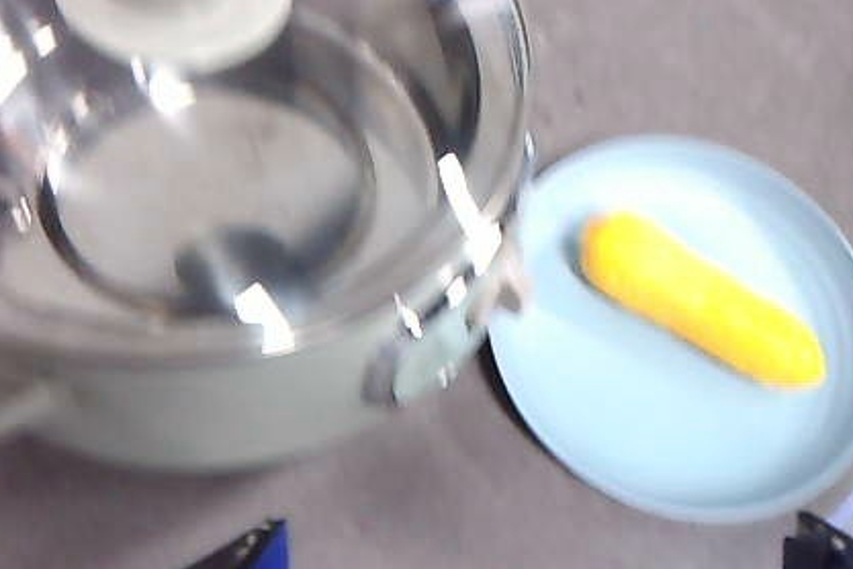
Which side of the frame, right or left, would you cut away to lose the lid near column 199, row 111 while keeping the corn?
left
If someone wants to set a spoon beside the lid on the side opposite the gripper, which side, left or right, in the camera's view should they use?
left
